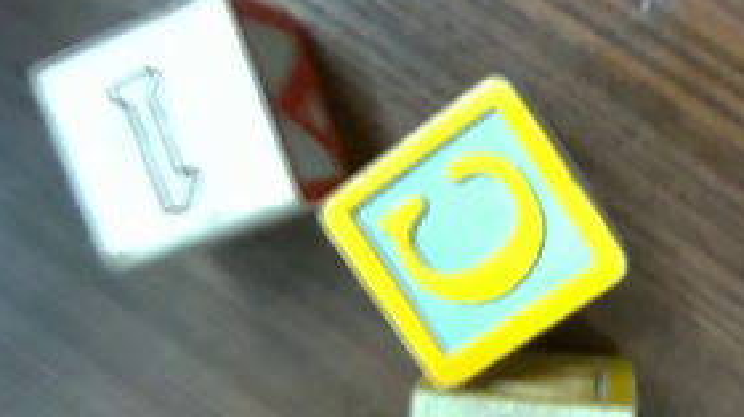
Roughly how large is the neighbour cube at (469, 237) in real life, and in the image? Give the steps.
Physical size ≈ 2.9 cm
Opposite edges: (378, 301), (570, 168)
Apparent size = √((570 − 378)² + (301 − 168)²) = 234 px
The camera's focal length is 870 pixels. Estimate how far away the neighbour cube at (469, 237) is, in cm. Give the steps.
Depth = focal length × physical size / apparent size = 870 × 2.9 / 234 = 10.8 cm
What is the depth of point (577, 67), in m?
0.128
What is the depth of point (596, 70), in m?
0.128
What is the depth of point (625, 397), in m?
0.115
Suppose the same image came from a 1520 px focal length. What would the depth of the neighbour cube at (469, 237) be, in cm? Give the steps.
Depth = focal length × physical size / apparent size = 1520 × 2.9 / 234 = 18.8 cm
